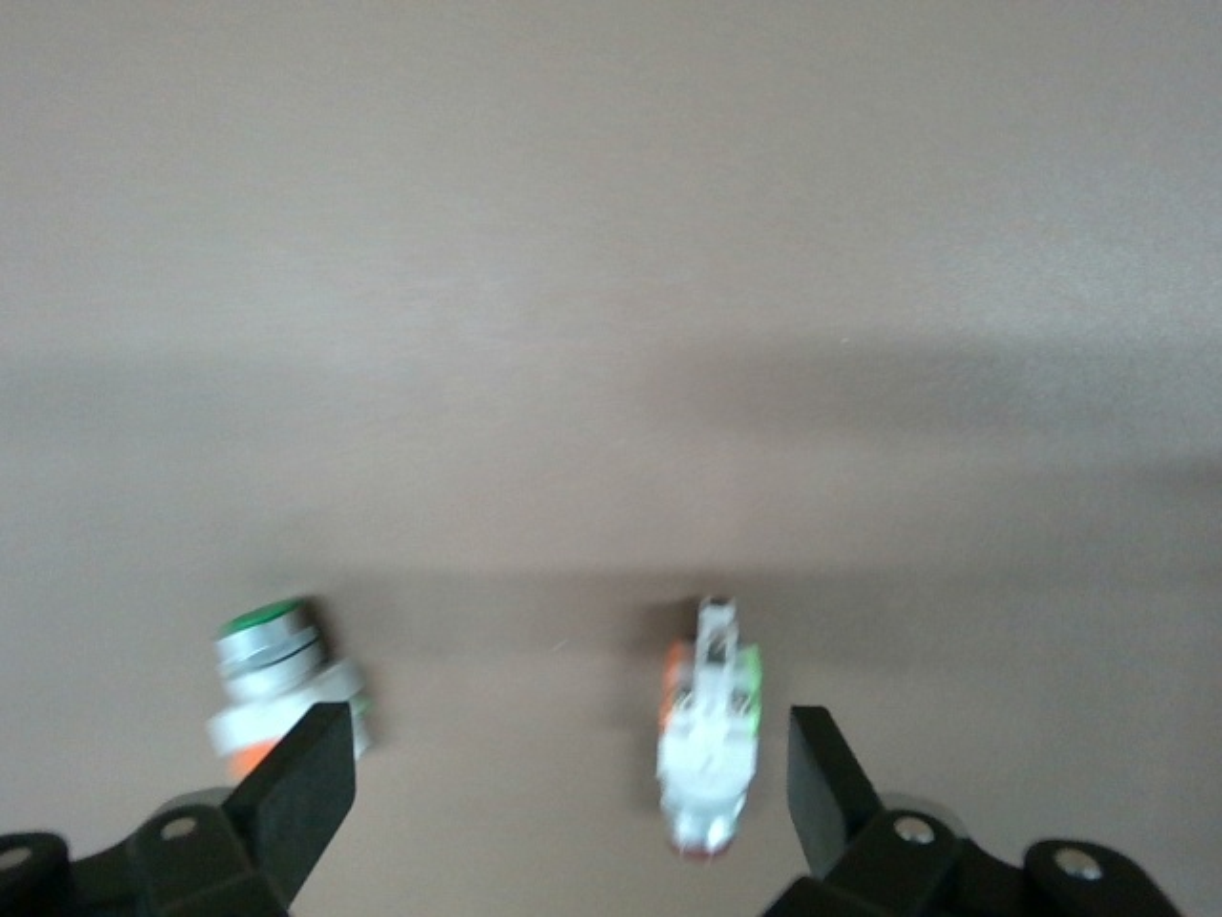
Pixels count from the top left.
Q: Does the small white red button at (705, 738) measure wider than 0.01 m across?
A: yes
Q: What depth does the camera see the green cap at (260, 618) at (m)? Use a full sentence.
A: The camera is separated from the green cap at (260, 618) by 0.263 m.
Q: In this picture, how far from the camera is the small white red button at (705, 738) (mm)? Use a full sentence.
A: From the viewpoint of this photo, the small white red button at (705, 738) is 237 mm away.
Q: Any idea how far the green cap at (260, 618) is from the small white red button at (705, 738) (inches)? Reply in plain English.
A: Straight-line distance, the green cap at (260, 618) to the small white red button at (705, 738): 6.4 in.
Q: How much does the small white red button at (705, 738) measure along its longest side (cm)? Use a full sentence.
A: The longest measurement of the small white red button at (705, 738) is around 8.6 cm.
